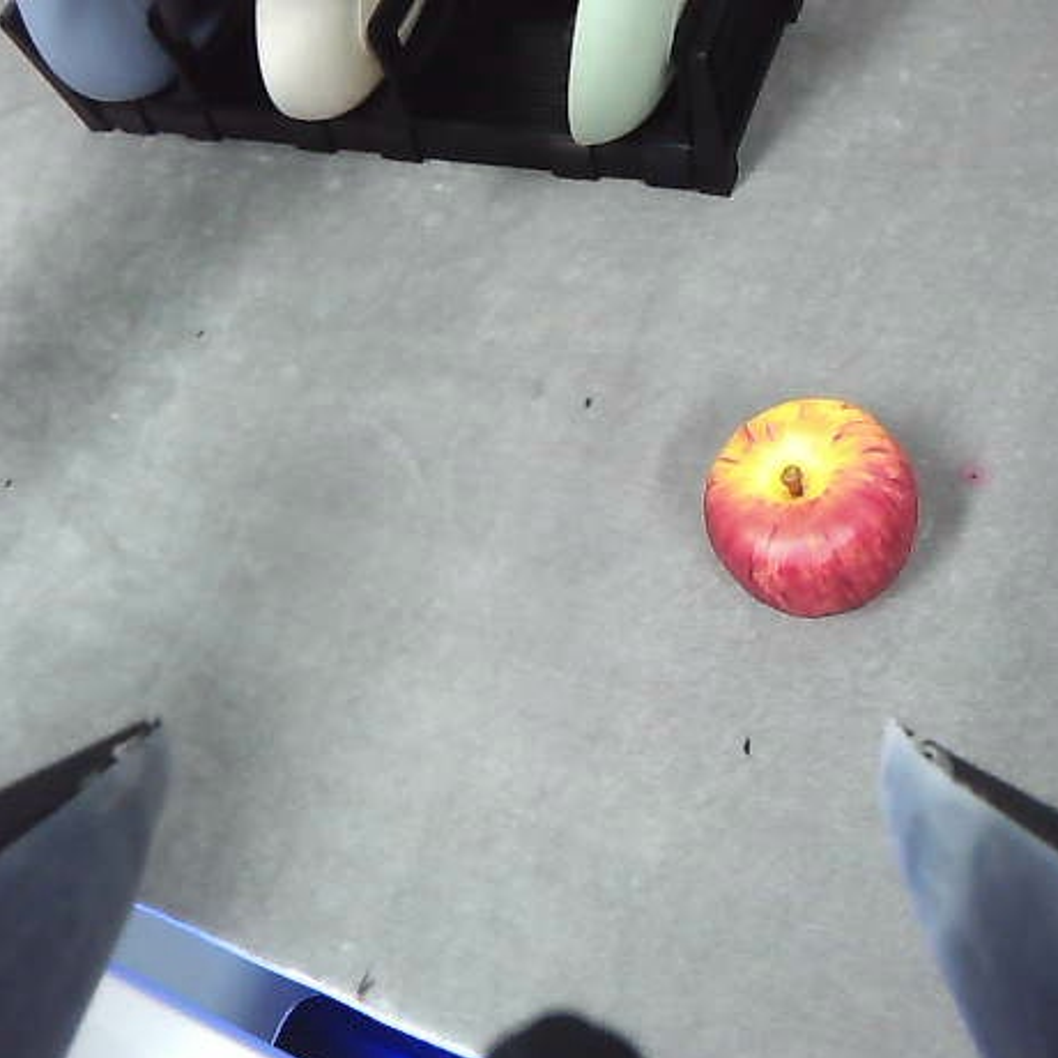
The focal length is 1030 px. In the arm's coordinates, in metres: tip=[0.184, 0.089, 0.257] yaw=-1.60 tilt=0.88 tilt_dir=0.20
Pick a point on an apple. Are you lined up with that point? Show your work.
Apple: at (810, 507)
Going straight down, the gripper lands at: (737, 957)
Error right in the picture ≈ 0.040 m
Error up in the picture ≈ 0.129 m
Picture right, in the arm's axes = (cos(yaw), sin(yaw)) = (cos(-1.60), sin(-1.60)) = (-0.029, -1.000)
Picture up, in the arm's axes = (-sin(yaw), cos(yaw)) = (1.000, -0.029)
Move = error right · picture right + error up · picture up = 0.040 · (-0.029, -1.000) + 0.129 · (1.000, -0.029) = (0.128, -0.044) m
Goal = tip + move = (0.184, 0.089) + (0.128, -0.044) = (0.312, 0.045) m
Length of the move = √(0.128² + (-0.044)²) = 0.135 m
Lined up (within 0.02 m)? 0.135 ≥ 0.02, so no
